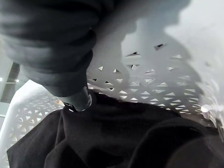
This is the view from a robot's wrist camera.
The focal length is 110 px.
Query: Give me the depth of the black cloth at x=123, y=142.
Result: Its depth is about 11 centimeters.
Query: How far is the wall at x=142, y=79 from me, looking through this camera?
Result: That's 10 centimeters.
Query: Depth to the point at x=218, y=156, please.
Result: Approximately 9 centimeters.
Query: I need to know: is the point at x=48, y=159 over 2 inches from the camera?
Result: Yes.
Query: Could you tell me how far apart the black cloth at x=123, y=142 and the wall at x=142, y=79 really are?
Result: About 6 centimeters, straight-line.
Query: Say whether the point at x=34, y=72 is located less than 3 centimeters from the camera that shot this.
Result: No.
